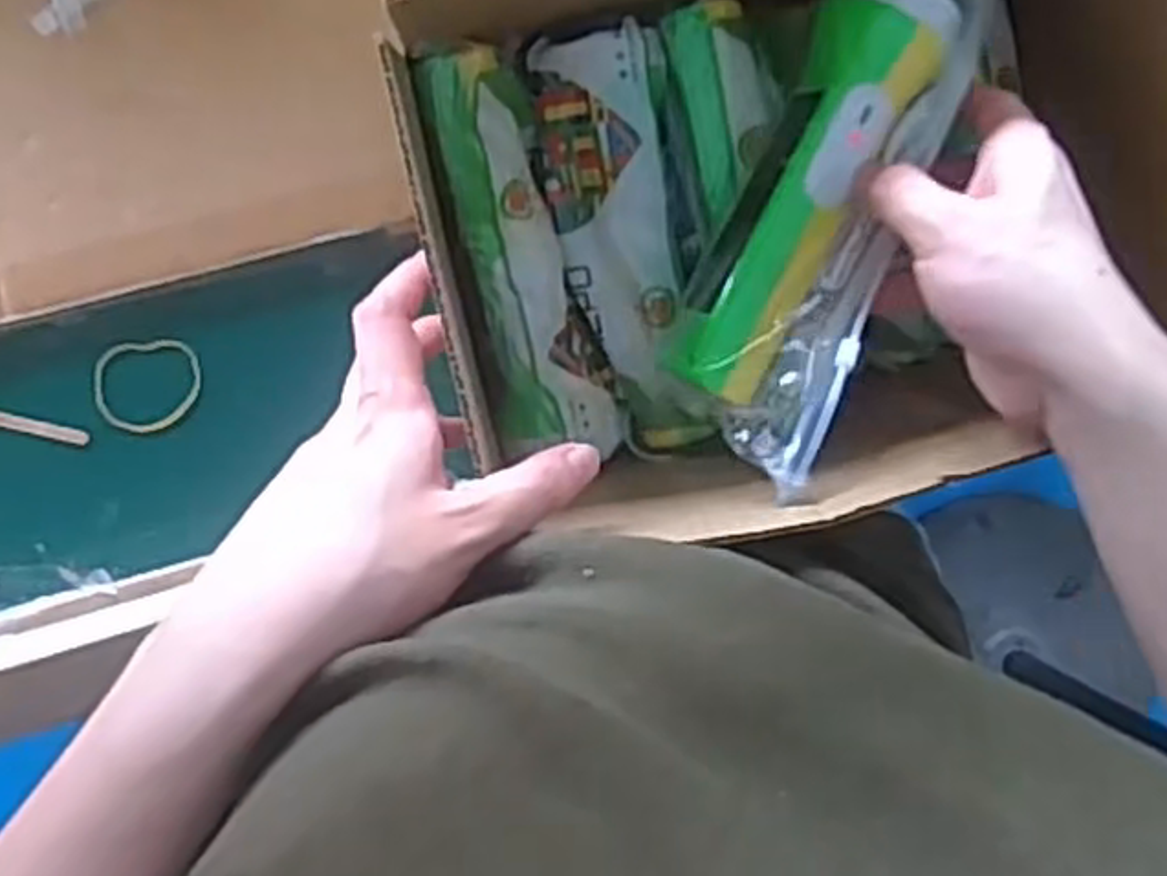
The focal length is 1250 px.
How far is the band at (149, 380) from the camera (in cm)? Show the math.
Endpoints: (91, 388), (203, 388)
Physical size ≈ 5.2 cm
Size in the image = 203 − 91 = 112 px
Depth = focal length × physical size / size in the image = 1250 × 5.2 / 112 = 58.0 cm
